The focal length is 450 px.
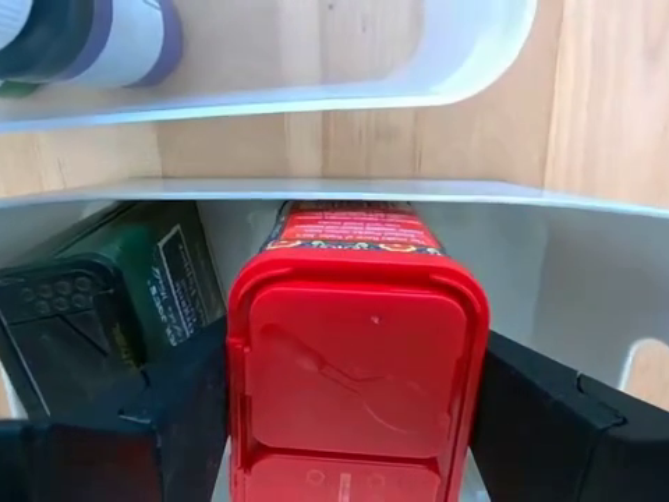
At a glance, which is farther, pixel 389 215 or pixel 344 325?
pixel 389 215

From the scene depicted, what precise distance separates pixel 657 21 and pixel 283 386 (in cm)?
17.0

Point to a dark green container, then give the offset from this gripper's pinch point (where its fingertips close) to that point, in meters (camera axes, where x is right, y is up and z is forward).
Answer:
(101,314), offset (-0.051, 0.007, -0.019)

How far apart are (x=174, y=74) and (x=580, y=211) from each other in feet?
0.503

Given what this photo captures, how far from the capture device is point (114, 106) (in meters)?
0.155

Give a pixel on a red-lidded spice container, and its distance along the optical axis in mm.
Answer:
[358, 377], 82 mm

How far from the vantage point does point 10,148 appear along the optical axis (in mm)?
157

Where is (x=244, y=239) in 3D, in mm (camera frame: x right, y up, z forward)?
(-35, 4, 172)

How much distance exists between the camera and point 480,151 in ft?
0.549

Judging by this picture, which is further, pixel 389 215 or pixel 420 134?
pixel 420 134

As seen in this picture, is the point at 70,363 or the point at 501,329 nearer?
the point at 70,363

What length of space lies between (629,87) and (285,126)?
0.393ft

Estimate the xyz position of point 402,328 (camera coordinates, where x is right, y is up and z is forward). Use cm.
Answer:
(1.2, -1.4, 8.0)

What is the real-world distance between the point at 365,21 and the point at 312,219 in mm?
85

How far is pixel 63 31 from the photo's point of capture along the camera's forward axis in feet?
0.267

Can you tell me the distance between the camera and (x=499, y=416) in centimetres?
8.3

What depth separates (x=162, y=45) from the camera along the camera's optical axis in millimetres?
128

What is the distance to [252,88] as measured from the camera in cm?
15.6

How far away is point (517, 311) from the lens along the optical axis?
0.187 m
